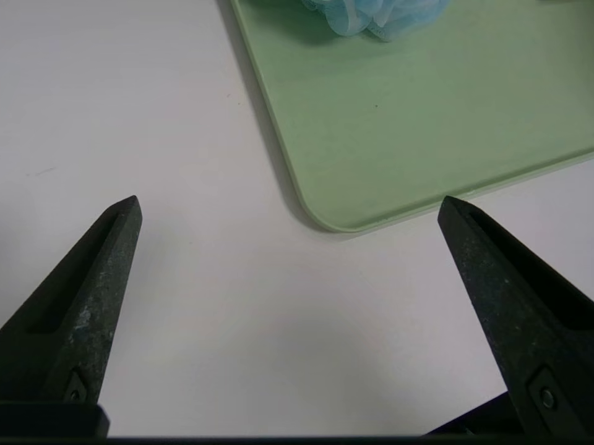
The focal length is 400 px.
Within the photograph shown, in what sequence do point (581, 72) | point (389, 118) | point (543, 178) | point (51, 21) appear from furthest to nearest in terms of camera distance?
1. point (581, 72)
2. point (543, 178)
3. point (389, 118)
4. point (51, 21)

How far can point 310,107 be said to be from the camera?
293 millimetres

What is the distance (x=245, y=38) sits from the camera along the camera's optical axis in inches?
11.03

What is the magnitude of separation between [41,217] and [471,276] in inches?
9.04

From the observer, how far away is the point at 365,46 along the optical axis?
0.32 m

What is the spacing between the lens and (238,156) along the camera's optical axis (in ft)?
0.89

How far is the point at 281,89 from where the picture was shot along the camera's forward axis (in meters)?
0.29

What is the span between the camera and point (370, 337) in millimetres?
278

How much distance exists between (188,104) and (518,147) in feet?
0.88

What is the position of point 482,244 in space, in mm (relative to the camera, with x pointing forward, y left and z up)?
(103, -45, -5)

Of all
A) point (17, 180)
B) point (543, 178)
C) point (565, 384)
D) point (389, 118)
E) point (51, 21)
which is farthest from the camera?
point (543, 178)

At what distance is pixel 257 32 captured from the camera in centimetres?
29.0

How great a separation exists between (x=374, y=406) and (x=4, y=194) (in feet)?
0.88

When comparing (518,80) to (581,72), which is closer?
(518,80)

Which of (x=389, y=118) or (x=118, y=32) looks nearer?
(x=118, y=32)

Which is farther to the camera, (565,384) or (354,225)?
(354,225)

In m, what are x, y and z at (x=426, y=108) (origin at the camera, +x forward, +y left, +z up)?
(0.325, -0.100, 0.090)

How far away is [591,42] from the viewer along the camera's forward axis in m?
0.40

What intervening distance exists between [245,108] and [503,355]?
0.23 meters

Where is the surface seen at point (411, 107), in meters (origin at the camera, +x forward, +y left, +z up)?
(0.321, -0.088, 0.090)

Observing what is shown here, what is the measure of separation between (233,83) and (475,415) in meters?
0.29

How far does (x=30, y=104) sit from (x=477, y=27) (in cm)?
35.9

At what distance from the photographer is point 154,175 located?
0.25 metres
